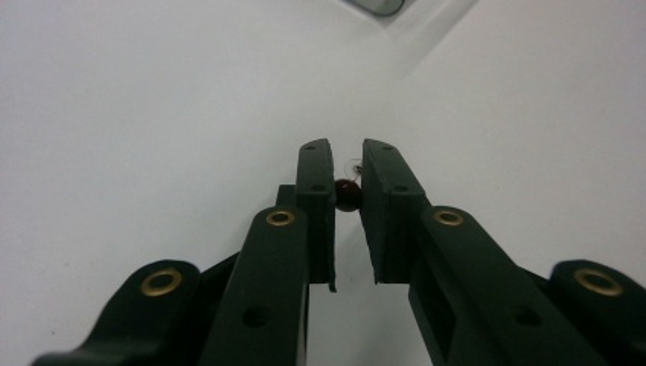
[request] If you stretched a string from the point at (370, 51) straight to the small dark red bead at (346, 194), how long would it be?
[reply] 9.9 centimetres.
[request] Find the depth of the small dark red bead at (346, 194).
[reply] 10.8 centimetres.
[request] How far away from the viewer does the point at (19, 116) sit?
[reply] 15.9 centimetres.
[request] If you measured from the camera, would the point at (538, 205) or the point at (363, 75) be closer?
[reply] The point at (538, 205).
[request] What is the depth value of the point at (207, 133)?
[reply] 15.3 centimetres.
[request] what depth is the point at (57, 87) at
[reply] 16.6 centimetres.
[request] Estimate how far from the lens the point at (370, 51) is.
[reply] 17.3 centimetres.
